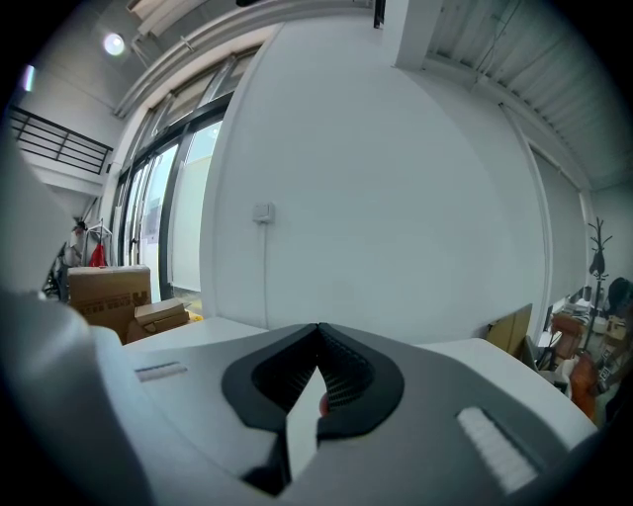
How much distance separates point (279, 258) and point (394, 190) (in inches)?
22.00

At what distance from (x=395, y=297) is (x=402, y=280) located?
7.6cm

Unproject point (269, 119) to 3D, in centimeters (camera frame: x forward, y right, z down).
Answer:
(64.7, -27.0, -72.2)

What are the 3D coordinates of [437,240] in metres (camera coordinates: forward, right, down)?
(0.527, 0.498, -0.037)

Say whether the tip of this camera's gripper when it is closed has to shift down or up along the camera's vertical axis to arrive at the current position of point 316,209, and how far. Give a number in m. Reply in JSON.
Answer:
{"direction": "up", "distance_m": 0.220}

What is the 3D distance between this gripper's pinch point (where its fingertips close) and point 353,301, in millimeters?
504

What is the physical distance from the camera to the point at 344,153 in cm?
58.8

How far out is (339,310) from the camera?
0.569 m

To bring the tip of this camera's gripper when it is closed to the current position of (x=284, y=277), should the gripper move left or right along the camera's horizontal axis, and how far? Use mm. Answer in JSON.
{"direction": "left", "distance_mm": 135}

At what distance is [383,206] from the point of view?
562mm

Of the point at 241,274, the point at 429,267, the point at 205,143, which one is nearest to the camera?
the point at 429,267

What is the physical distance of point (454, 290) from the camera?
506 millimetres

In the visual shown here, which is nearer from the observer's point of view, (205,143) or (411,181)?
(411,181)

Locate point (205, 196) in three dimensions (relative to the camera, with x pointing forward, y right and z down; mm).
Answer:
(662, -605, -286)

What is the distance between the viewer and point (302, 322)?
0.588 m

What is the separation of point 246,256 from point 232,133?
0.736 meters

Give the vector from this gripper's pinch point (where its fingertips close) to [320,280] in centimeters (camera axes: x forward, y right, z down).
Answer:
(48.1, 1.7, 6.9)

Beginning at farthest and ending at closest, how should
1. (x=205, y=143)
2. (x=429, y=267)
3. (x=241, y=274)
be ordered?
1. (x=205, y=143)
2. (x=241, y=274)
3. (x=429, y=267)

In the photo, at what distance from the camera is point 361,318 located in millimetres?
555

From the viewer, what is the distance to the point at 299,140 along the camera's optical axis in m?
0.618

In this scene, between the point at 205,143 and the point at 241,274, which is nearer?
the point at 241,274

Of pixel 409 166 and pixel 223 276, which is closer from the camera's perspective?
pixel 409 166

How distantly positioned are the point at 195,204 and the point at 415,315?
1751 mm

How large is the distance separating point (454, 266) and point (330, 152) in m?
0.739

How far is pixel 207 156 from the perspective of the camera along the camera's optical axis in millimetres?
1100

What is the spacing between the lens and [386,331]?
0.538 m

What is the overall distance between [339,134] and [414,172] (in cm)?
38.2
